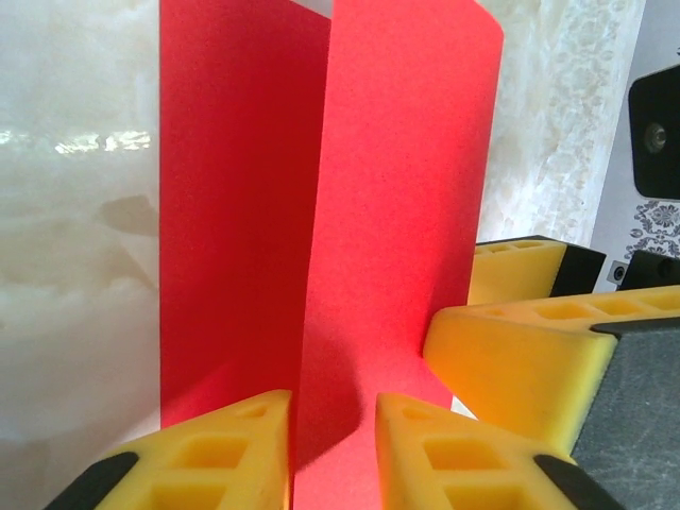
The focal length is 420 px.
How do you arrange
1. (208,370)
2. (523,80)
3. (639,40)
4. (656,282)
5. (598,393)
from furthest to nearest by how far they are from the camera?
(639,40), (523,80), (656,282), (208,370), (598,393)

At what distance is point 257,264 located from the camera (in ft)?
0.320

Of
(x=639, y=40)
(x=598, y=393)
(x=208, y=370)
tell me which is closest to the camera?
(x=598, y=393)

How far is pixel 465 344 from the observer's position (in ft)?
0.314

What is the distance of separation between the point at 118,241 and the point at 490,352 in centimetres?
7.9

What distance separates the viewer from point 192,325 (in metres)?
0.093

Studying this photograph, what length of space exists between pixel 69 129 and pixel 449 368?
0.301ft

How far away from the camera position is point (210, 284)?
94 millimetres

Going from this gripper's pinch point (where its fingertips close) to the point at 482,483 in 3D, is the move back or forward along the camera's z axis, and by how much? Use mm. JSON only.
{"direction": "back", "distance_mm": 36}

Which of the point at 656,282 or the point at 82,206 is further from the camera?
the point at 656,282

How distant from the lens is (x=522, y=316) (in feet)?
0.289

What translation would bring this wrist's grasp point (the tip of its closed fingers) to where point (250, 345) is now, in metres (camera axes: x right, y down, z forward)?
(-0.021, -0.013, 0.008)

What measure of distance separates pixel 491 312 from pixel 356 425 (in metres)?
0.041

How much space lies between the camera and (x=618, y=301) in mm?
89

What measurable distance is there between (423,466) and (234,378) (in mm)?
55

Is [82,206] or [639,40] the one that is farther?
[639,40]

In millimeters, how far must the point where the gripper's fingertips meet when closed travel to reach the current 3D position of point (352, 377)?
8

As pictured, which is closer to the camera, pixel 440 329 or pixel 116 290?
pixel 116 290

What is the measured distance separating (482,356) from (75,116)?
0.297 feet

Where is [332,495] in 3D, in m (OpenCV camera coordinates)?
(0.000, 0.055, 0.097)

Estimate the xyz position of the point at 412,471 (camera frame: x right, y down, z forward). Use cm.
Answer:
(1.2, 3.1, 6.0)

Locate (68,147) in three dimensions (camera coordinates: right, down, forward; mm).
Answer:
(-44, -18, 69)

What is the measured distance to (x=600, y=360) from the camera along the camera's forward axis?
0.071 metres

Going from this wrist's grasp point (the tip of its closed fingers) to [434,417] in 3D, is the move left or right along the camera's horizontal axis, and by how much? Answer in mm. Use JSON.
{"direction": "right", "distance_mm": 18}

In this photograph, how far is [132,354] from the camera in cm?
8.6

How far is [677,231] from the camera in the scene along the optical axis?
568 millimetres

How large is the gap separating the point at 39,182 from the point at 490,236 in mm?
220
